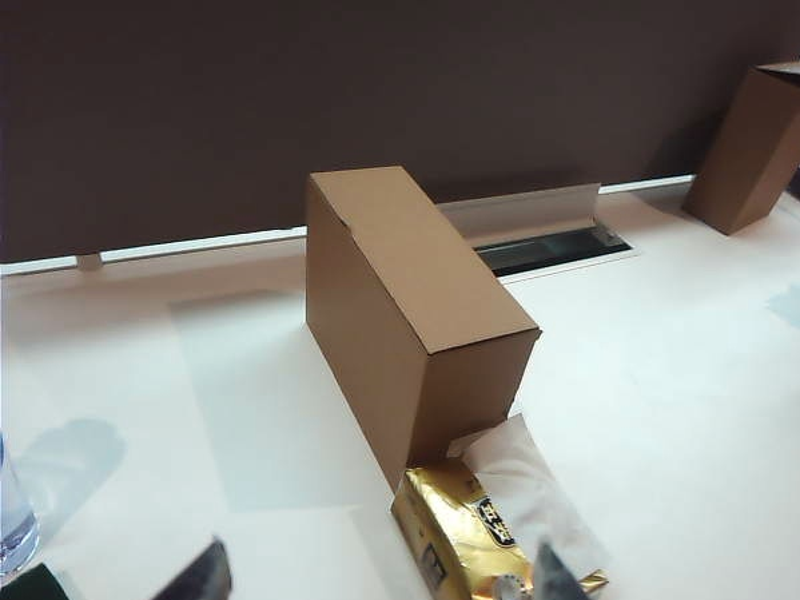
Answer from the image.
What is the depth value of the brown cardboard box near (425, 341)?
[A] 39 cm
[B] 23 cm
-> A
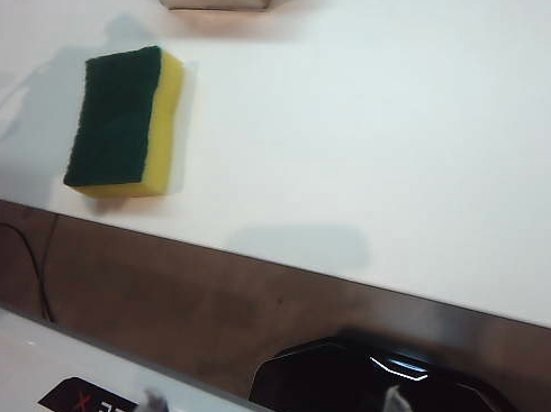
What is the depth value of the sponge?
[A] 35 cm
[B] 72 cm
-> A
